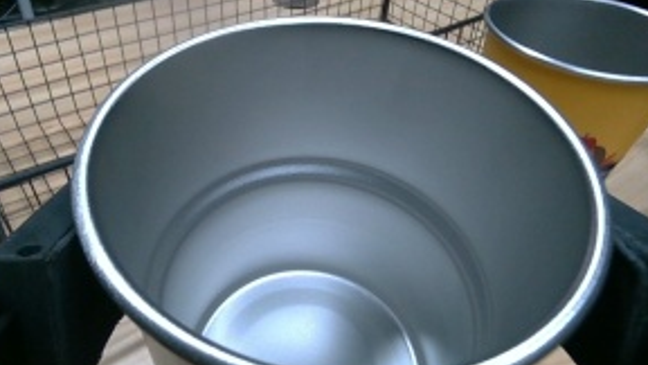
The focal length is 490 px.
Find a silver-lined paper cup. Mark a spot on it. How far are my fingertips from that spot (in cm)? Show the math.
Where the fingertips would meet: pixel (314, 192), depth ≈ 11.4 cm
Silver-lined paper cup: pixel (340, 228), depth ≈ 11.8 cm
Forward = object depth - fingertip depth = 11.8 - 11.4 = 0.4 cm
Right of the fingertips ≈ 0.7 cm
Down from the fingertips ≈ 0.9 cm
Total distance = √(forward² + right² + down²) = √(0.4² + 0.7² + 0.9²) = 1.2 cm
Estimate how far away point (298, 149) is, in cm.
10.4
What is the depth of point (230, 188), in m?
0.103
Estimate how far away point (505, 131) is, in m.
0.082
